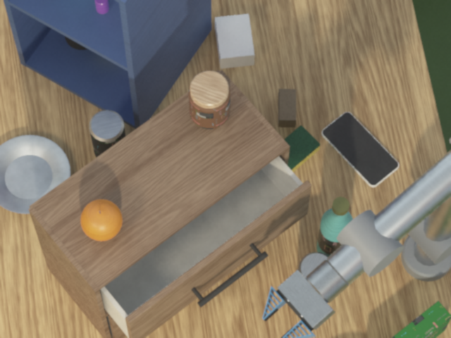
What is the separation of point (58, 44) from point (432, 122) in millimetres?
764

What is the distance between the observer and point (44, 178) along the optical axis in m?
2.97

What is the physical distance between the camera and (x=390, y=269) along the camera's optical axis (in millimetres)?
2908

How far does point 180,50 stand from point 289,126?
26.4 centimetres

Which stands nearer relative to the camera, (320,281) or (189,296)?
(320,281)

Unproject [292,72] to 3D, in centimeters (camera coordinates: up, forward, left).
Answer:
(19.3, 306.4, -13.5)

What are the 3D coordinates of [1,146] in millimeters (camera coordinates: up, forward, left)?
(43, 2982, 437)

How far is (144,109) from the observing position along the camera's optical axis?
2.96m

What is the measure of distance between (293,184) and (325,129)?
345 millimetres

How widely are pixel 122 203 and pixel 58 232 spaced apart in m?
0.12

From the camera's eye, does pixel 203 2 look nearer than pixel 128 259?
No

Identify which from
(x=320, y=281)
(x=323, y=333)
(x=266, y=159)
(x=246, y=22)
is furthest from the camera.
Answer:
(x=246, y=22)

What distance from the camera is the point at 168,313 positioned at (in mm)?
2662

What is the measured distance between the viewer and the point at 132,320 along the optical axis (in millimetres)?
2545

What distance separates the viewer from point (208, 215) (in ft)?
9.08

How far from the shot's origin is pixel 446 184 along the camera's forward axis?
2.45m

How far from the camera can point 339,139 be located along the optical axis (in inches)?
118.15
